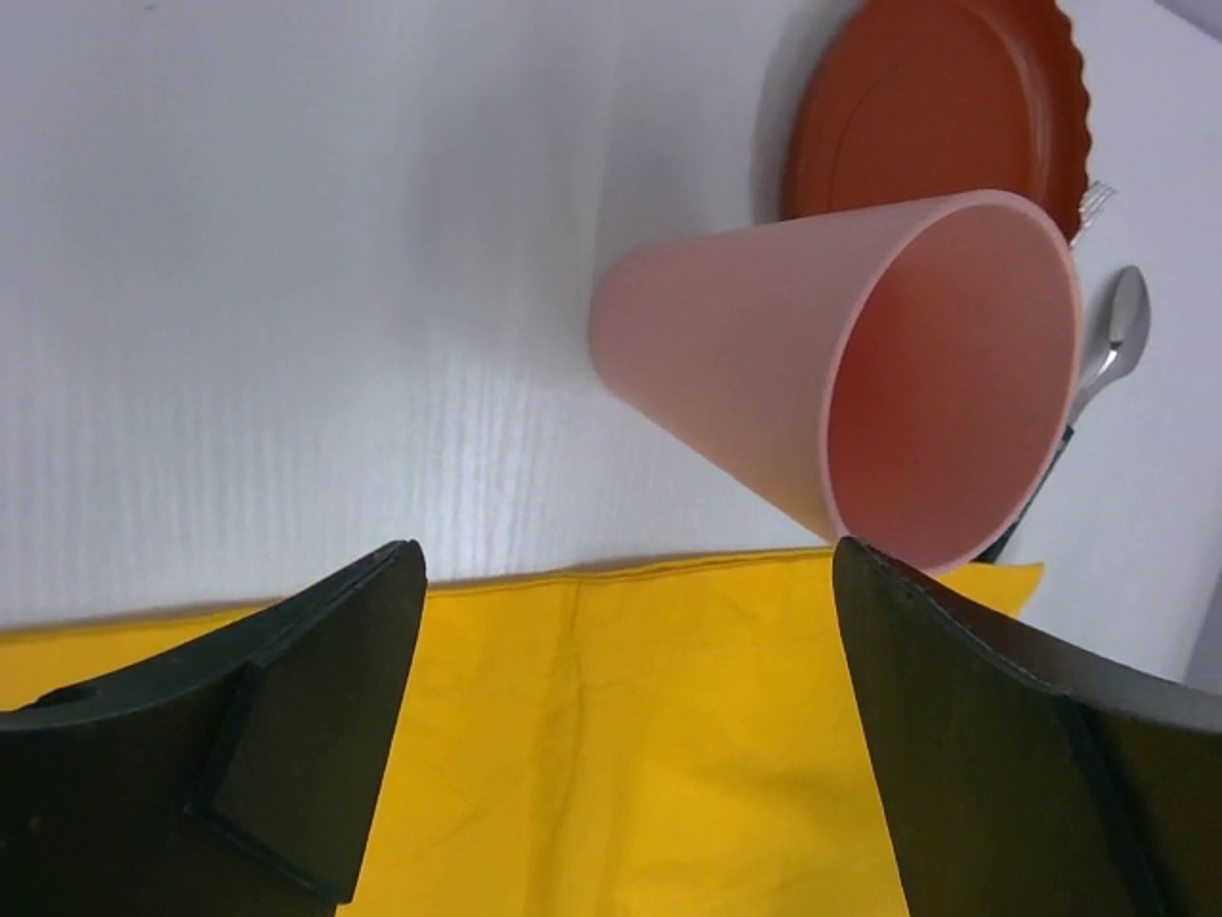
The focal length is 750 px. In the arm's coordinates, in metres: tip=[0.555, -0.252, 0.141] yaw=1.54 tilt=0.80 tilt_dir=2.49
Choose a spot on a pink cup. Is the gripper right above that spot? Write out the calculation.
Pink cup: at (871, 362)
Going straight down, the gripper lands at: (453, 448)
Error right in the picture ≈ 0.101 m
Error up in the picture ≈ 0.029 m
Picture right, in the arm's axes = (cos(yaw), sin(yaw)) = (cos(1.54), sin(1.54)) = (0.031, 1.000)
Picture up, in the arm's axes = (-sin(yaw), cos(yaw)) = (-1.000, 0.031)
Move = error right × picture right + error up × picture up = 0.101 × (0.031, 1.000) + 0.029 × (-1.000, 0.031) = (-0.026, 0.102) m
New position = tip + move = (0.555, -0.252) + (-0.026, 0.102) = (0.529, -0.150) m
Length of the move = √((-0.026)² + 0.102²) = 0.105 m
Lined up (within 0.02 m)? 0.105 ≥ 0.02, so no
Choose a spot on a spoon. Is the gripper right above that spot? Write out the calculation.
Spoon: at (1131, 297)
Going straight down, the gripper lands at: (453, 448)
Error right in the picture ≈ 0.375 m
Error up in the picture ≈ 0.042 m
Picture right, in the arm's axes = (cos(yaw), sin(yaw)) = (cos(1.54), sin(1.54)) = (0.031, 1.000)
Picture up, in the arm's axes = (-sin(yaw), cos(yaw)) = (-1.000, 0.031)
Move = error right × picture right + error up × picture up = 0.375 × (0.031, 1.000) + 0.042 × (-1.000, 0.031) = (-0.030, 0.376) m
New position = tip + move = (0.555, -0.252) + (-0.030, 0.376) = (0.525, 0.124) m
Length of the move = √((-0.030)² + 0.376²) = 0.377 m
Lined up (within 0.02 m)? 0.377 ≥ 0.02, so no
